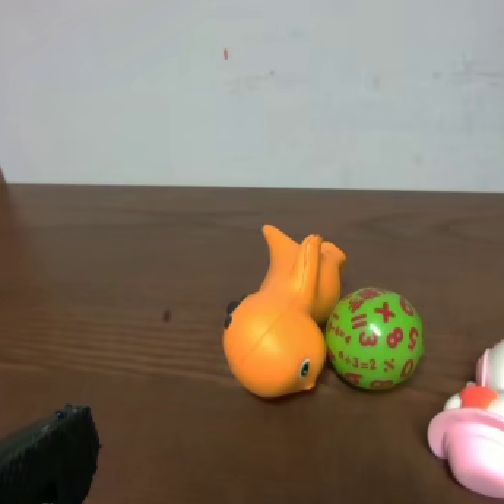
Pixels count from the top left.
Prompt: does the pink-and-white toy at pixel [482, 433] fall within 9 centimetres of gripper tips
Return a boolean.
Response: false

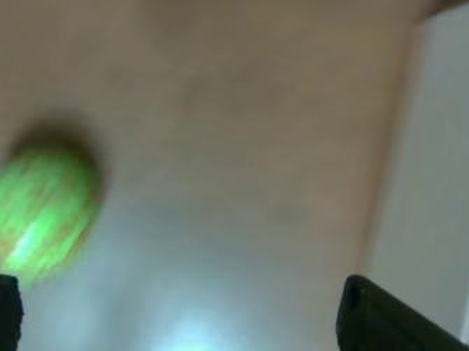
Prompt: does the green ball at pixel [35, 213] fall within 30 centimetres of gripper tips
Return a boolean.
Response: true

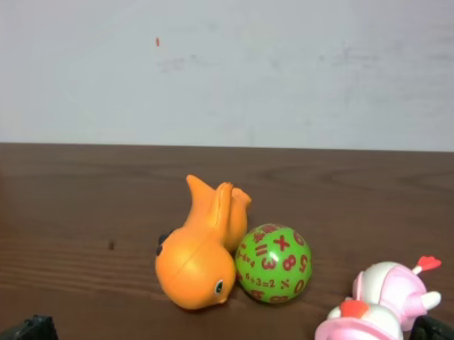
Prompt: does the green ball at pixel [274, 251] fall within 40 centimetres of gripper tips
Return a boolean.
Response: true

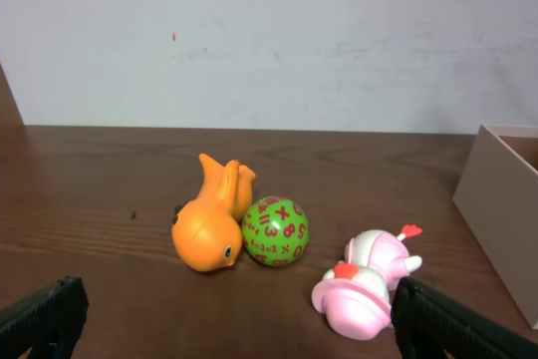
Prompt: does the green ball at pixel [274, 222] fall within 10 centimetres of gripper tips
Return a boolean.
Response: false

